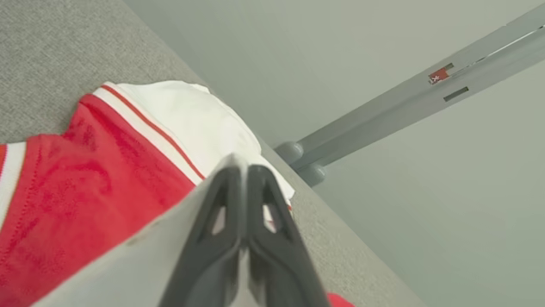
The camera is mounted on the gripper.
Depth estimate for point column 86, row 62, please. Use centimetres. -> approximately 24 centimetres
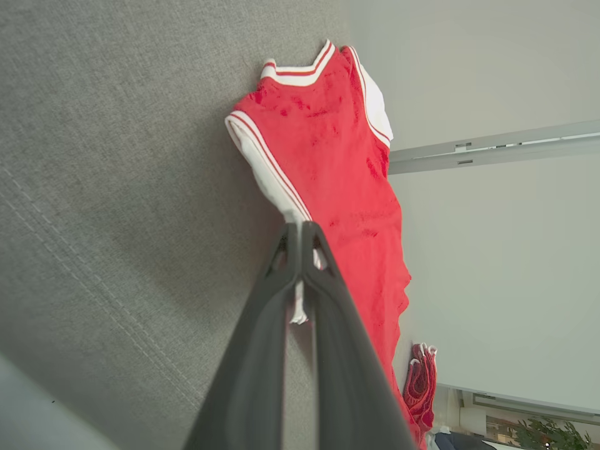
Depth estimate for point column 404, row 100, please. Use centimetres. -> approximately 76 centimetres
